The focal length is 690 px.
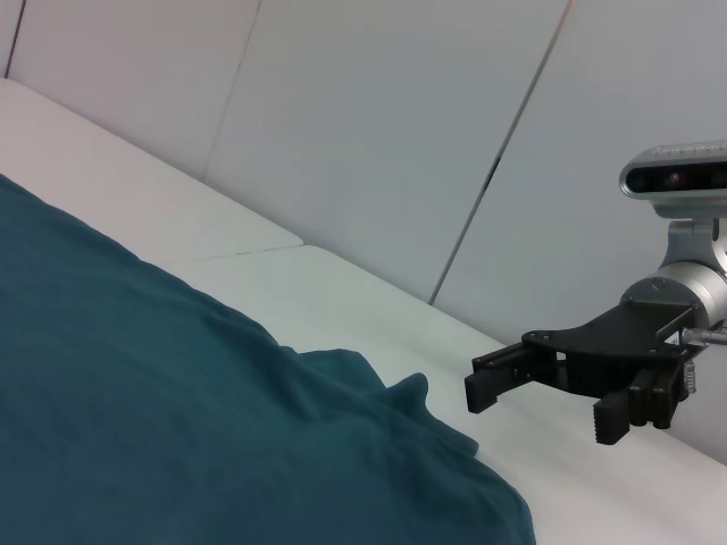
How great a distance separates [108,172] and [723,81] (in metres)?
0.72

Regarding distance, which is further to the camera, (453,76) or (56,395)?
(453,76)

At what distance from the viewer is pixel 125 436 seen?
396mm

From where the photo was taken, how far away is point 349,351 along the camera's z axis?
24.50 inches

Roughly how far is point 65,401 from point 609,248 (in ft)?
2.08

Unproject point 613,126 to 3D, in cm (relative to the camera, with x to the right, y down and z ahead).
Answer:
(29.5, -17.3, 79.9)

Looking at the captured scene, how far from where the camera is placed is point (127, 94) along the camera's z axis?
3.433ft

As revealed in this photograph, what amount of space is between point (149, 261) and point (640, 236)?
0.54 meters

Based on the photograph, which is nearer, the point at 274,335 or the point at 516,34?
the point at 274,335

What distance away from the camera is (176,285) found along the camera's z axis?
2.009 feet

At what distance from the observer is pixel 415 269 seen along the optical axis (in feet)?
2.99

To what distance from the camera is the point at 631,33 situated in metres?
0.78

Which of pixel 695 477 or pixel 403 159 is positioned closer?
pixel 695 477

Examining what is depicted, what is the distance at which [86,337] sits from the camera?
1.570ft

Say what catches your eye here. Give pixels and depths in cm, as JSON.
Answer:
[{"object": "shirt", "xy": [206, 421], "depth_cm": 44.1}, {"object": "pale panelled wall", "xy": [375, 126], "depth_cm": 90.6}]

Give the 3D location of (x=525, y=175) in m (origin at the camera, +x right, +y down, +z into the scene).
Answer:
(0.206, -0.124, 0.843)

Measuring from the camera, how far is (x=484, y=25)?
2.752 feet

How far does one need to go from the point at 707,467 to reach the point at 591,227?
0.29 meters
